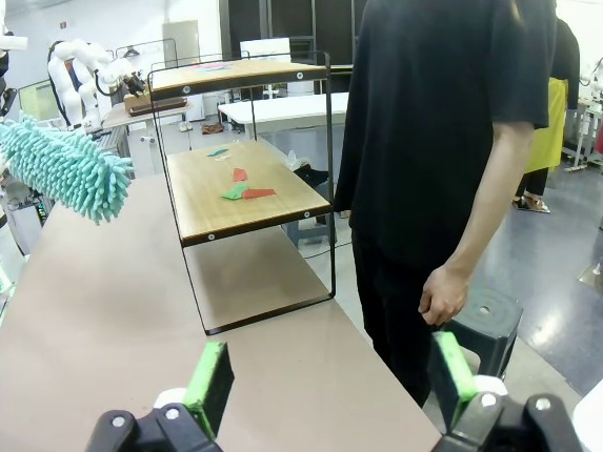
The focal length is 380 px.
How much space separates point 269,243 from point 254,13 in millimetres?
7528

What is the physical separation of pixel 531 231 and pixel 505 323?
63.46 inches

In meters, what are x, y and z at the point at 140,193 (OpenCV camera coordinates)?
(-0.467, -0.095, 1.030)

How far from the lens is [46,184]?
1.517 feet

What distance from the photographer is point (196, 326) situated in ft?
1.779

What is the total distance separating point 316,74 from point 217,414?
1.305 ft

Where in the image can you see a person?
(442, 134)

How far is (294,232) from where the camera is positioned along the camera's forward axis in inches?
94.95

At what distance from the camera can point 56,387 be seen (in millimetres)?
423

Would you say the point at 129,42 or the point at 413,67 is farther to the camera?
the point at 129,42

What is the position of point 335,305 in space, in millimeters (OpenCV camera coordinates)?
(51, 122, 571)

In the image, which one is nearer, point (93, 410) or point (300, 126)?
point (93, 410)

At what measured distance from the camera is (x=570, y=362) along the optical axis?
129.4 centimetres

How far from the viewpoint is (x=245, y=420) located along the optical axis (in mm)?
393

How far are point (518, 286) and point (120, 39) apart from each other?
264.85 inches

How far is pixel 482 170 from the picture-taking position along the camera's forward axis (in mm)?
536

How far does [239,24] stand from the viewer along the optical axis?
6.753m

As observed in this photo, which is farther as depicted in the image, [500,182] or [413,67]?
[413,67]
